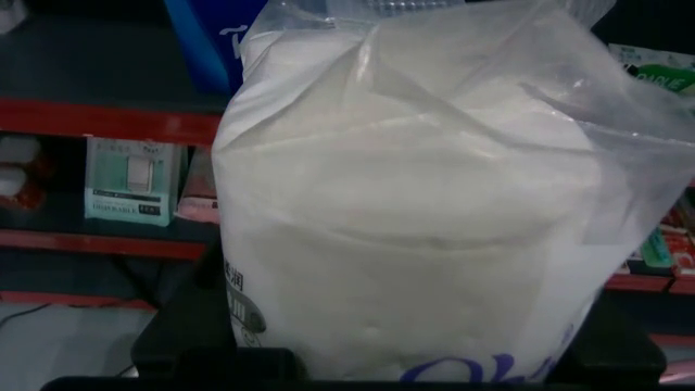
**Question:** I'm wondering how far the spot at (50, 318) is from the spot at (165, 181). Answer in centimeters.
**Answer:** About 75.6 centimetres.

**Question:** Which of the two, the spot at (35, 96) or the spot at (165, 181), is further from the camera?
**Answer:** The spot at (165, 181).

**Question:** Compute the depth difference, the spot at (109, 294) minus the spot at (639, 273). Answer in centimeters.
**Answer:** About 25.5 centimetres.

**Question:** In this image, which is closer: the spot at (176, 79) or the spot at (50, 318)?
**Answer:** The spot at (176, 79).

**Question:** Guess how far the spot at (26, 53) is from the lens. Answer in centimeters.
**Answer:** About 42.5 centimetres.

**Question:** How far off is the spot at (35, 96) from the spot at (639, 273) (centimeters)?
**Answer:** About 114.6 centimetres.

